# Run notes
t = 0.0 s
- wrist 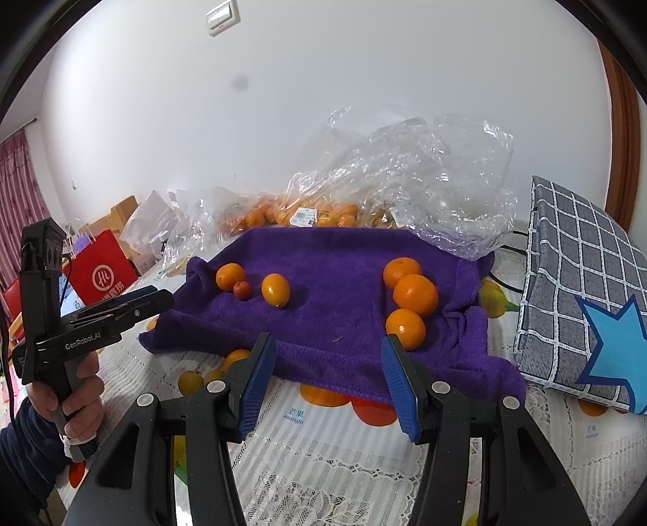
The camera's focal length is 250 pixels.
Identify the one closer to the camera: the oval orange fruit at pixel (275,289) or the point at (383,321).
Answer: The point at (383,321).
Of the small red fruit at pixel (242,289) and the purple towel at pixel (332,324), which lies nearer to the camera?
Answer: The purple towel.
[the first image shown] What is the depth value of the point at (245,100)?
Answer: Around 0.432 metres.
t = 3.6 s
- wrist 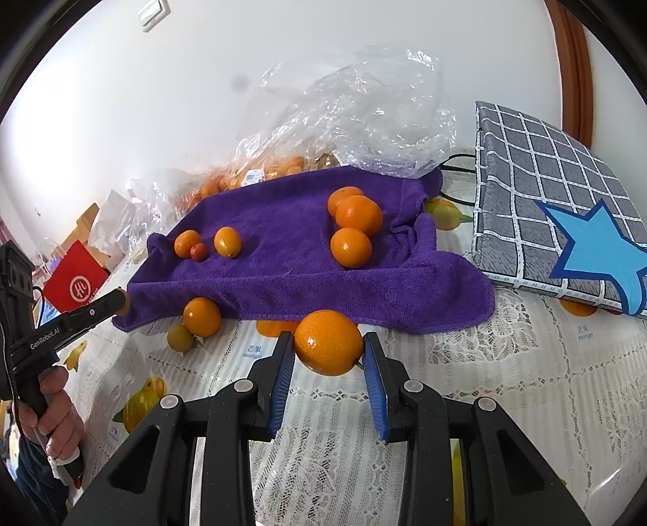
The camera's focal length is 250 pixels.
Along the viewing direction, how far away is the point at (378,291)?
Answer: Around 0.149 metres.
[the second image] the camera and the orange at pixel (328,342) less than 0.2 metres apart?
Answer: Yes.
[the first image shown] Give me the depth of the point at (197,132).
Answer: Around 0.520 metres.
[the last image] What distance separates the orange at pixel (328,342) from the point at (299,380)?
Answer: Around 0.063 metres.
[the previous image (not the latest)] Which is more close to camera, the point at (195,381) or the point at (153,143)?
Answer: The point at (195,381).
